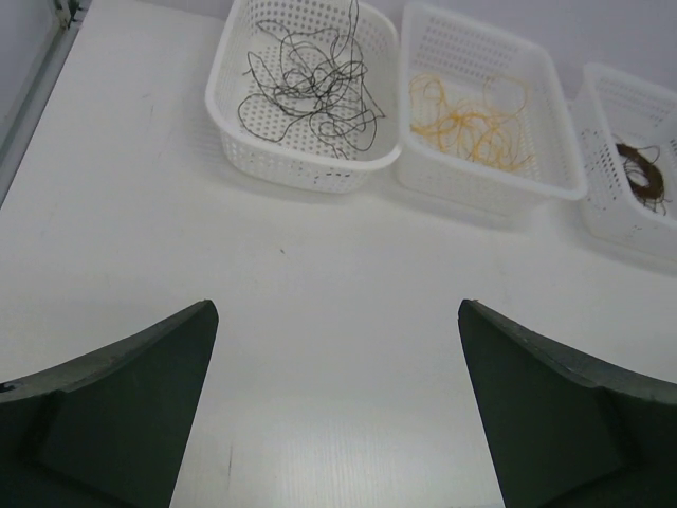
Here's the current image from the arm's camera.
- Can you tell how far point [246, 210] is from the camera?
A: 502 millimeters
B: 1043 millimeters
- A: 502 millimeters
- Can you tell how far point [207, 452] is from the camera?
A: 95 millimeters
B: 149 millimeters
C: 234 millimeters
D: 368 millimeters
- D: 368 millimeters
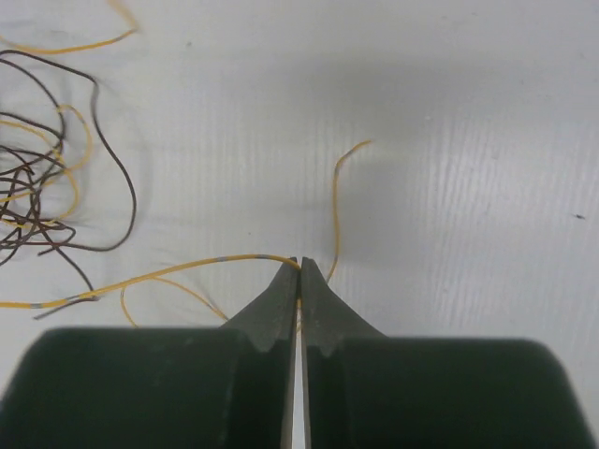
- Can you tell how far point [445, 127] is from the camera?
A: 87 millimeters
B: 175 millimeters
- B: 175 millimeters
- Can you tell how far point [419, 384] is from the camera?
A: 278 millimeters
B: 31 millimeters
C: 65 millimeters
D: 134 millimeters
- B: 31 millimeters
